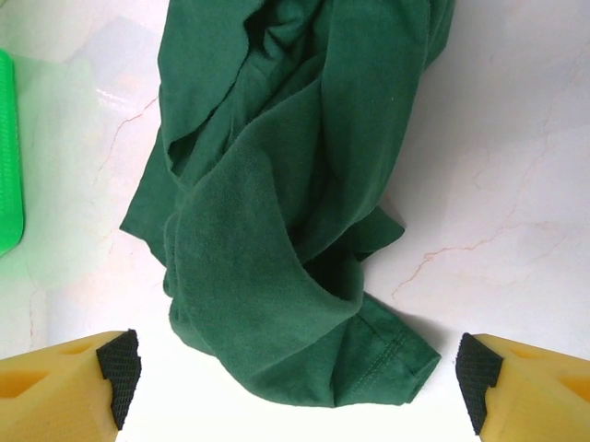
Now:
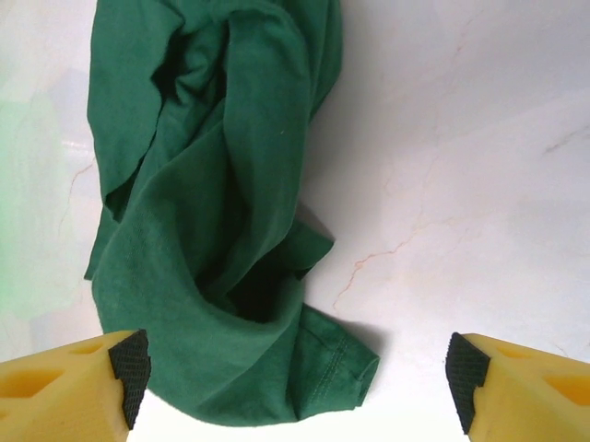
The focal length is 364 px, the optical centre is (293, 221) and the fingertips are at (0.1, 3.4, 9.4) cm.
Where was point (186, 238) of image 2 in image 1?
[278, 196]
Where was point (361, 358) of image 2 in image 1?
[421, 354]
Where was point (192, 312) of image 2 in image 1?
[284, 275]
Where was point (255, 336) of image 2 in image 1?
[338, 313]
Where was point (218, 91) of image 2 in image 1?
[305, 50]
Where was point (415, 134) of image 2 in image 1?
[520, 126]
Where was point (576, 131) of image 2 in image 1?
out of view
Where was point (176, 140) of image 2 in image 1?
[257, 94]
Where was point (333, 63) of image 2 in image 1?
[442, 36]
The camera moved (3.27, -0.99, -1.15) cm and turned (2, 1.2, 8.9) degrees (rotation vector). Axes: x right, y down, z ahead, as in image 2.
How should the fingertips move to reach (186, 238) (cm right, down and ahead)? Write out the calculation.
Same point in image 1: (278, 196)
Lens distortion: small
Without the rotation = (278, 196) rotated by (-2, -1.2, -8.9) degrees = (268, 212)
Shift in x = 268 - 186 = 82 px
Pixels from centre = 268 - 293 = -25 px
Depth = (focal length * move right - pixels from centre * move ahead) / shift = (364 * 3.27 - (-25) * (-1.15)) / 82 = (1190.28 - 28.75) / 82 = 1161.53 / 82 = 14.2 cm
Right of the camera = (x - centre x) * depth / focal length = (186 - 293) * 14.2 / 364 = -4.2 cm
Down from the camera = (y - centre y) * depth / focal length = (238 - 221) * 14.2 / 364 = 0.7 cm
From the fingertips = (right, down, depth) - fingertips = (-4.2, 0.7, 14.2) - (0.1, 3.4, 9.4) = (-4.3, -2.7, 4.8) cm
Between the fingers? no
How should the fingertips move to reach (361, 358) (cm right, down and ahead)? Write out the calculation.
Same point in image 1: (421, 354)
Lens distortion: small
Without the rotation = (421, 354) rotated by (-2, -1.2, -8.9) degrees = (434, 346)
Shift in x = 434 - 361 = 73 px
Pixels from centre = 434 - 293 = 141 px
Depth = (focal length * move right - pixels from centre * move ahead) / shift = (364 * 3.27 - 141 * (-1.15)) / 73 = (1190.28 - (-162.15)) / 73 = 1352.43 / 73 = 18.5 cm
Right of the camera = (x - centre x) * depth / focal length = (361 - 293) * 18.5 / 364 = 3.5 cm
Down from the camera = (y - centre y) * depth / focal length = (358 - 221) * 18.5 / 364 = 7.0 cm
From the fingertips = (right, down, depth) - fingertips = (3.5, 7.0, 18.5) - (0.1, 3.4, 9.4) = (3.4, 3.6, 9.1) cm
Between the fingers? no
